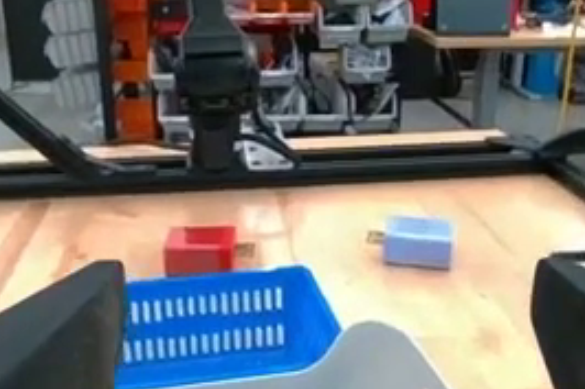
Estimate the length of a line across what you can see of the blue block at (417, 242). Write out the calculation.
True size ≈ 5.3 cm
Edges: (383, 240), (451, 244)
Apparent size = √((451 − 383)² + (244 − 240)²) = 68 px
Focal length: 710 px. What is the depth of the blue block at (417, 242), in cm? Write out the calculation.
Distance from the camera = focal length × true size / apparent size = 710 × 5.3 / 68 = 55.3 cm
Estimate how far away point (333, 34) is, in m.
2.22
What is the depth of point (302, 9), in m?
2.25
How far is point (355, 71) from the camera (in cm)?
228.5
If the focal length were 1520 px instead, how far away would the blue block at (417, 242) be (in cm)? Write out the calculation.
Distance from the camera = focal length × true size / apparent size = 1520 × 5.3 / 68 = 118.5 cm
